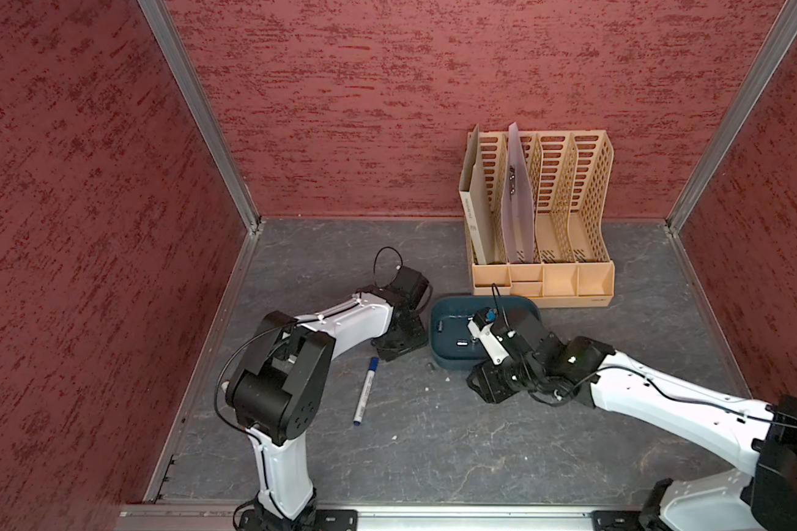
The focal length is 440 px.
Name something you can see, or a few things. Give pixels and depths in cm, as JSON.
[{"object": "pale pink paper sheet", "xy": [517, 227], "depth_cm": 121.2}, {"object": "wooden file organizer rack", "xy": [573, 267], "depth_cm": 103.2}]
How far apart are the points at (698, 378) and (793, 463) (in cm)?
57.9
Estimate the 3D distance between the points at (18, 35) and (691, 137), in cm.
125.7
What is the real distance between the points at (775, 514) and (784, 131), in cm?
75.8
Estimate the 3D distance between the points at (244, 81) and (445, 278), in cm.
63.0
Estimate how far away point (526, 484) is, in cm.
81.2
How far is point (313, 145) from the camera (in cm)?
108.0
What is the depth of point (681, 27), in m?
0.867
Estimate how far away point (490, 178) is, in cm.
110.5
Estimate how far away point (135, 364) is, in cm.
80.4
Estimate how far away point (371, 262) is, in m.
1.136
